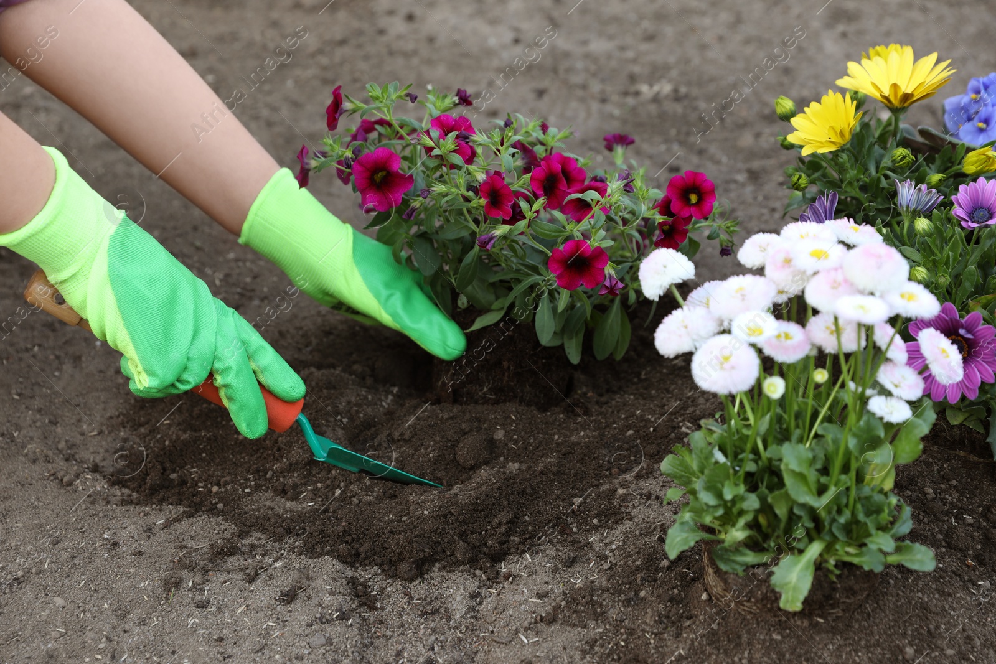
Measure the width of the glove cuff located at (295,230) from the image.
8.7 cm.
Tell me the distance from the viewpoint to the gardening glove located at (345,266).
95.1 cm.
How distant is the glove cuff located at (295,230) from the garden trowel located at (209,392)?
15.3 cm.
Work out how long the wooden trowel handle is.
21.8 cm.
